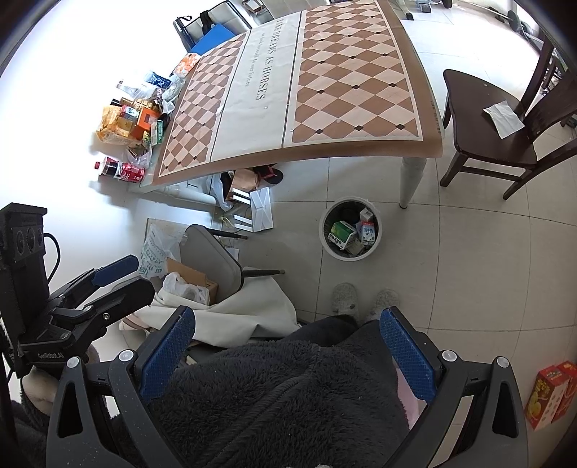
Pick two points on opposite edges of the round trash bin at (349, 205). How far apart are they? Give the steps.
Real size ≈ 24.5 cm
Opposite edges: (318, 230), (380, 227)
Size in pixels = √((380 - 318)² + (230 - 227)²) = 62 px
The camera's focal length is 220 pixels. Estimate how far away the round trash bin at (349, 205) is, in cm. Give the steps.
Depth = focal length × real size / size in pixels = 220 × 24.5 / 62 = 86.9 cm
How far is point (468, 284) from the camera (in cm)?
77.1
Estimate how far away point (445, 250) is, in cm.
84.2
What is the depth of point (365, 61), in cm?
37.0
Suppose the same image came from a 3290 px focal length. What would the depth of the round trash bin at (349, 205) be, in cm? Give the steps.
Depth = focal length × real size / size in pixels = 3290 × 24.5 / 62 = 1300.1 cm
